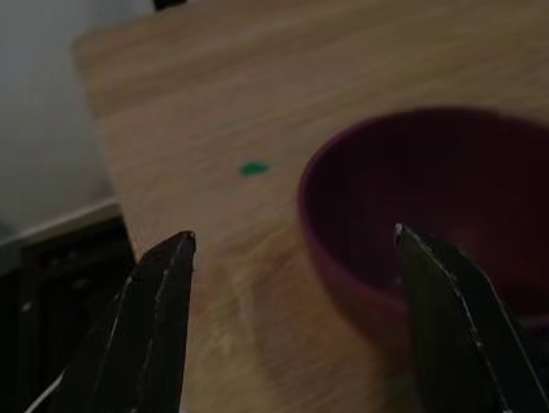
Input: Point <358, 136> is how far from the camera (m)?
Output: 0.203
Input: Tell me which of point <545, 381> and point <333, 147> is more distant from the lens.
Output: point <333, 147>
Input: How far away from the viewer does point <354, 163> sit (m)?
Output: 0.207
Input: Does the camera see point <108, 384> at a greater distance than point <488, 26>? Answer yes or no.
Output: No.
